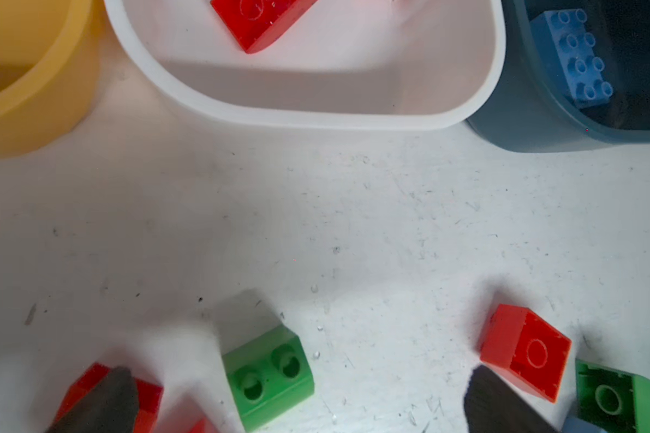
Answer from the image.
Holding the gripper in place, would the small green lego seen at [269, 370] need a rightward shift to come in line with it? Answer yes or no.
Yes.
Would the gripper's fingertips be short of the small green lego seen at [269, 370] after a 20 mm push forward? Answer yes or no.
Yes.
